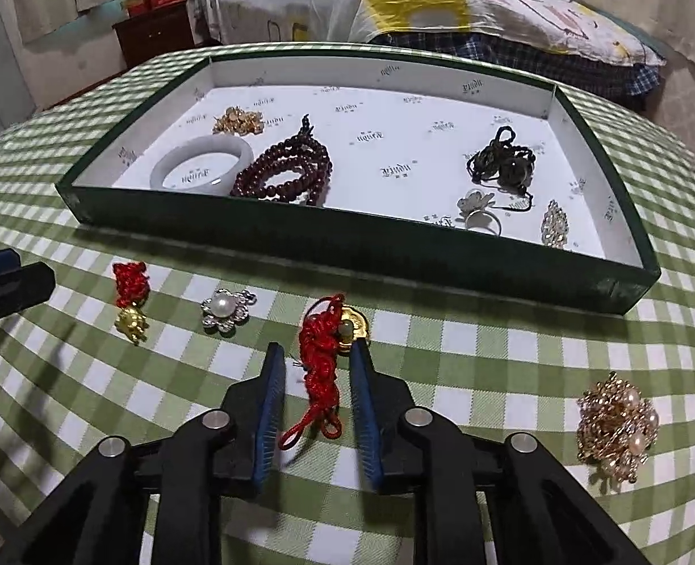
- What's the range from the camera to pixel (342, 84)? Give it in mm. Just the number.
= 273
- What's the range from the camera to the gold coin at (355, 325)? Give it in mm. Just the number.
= 132
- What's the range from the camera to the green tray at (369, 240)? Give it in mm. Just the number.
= 135
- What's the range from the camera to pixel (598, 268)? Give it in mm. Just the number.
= 115
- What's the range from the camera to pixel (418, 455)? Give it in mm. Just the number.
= 72
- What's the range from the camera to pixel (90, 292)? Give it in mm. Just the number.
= 147
